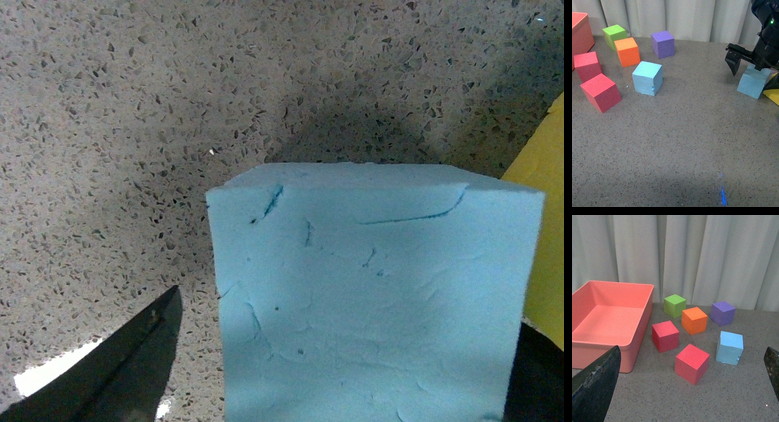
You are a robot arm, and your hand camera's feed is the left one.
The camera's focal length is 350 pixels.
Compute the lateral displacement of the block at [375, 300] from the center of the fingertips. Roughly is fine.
10 mm right to line up with the block at [375, 300].
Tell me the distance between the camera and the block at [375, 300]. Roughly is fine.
67 mm.
